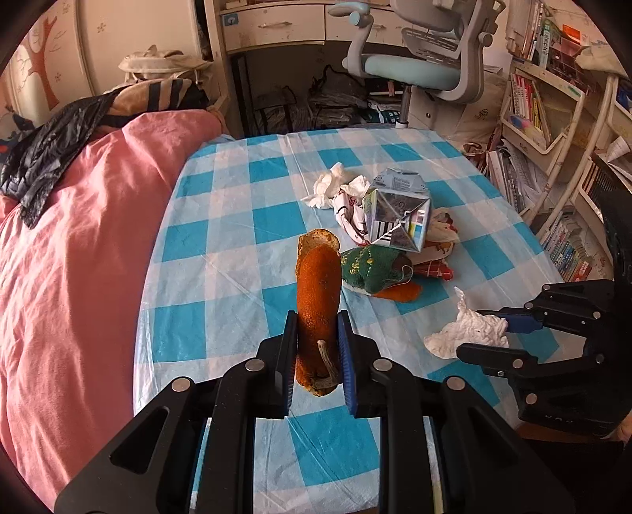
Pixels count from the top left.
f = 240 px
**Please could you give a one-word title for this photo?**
Gripping

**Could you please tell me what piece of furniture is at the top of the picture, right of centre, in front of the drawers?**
A desk chair

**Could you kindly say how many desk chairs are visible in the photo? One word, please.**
One

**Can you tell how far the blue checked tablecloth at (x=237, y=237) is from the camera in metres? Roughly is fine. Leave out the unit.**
0.25

